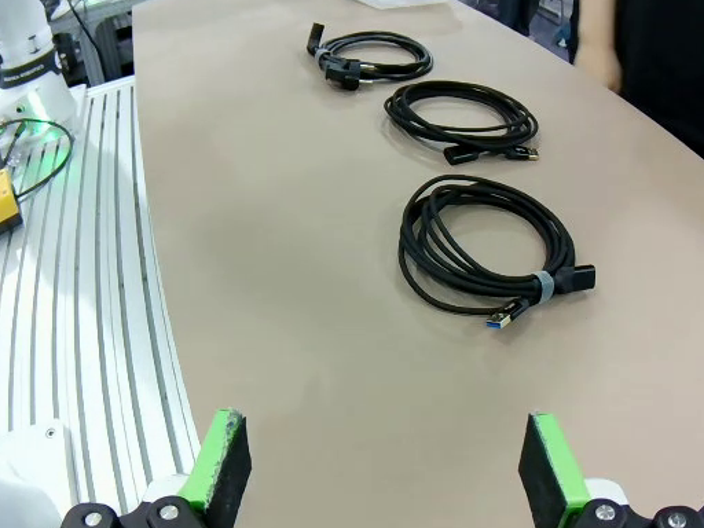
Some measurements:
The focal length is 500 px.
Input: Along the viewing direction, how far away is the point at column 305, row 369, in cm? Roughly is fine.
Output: 30 cm.
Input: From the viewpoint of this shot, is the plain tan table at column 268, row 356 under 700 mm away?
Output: Yep.
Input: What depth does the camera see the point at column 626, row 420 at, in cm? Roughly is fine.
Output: 27 cm.
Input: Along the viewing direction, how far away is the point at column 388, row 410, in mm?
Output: 281 mm.
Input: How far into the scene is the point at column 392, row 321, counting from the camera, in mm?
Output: 327 mm.
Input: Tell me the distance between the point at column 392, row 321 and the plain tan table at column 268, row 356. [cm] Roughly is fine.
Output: 8 cm.
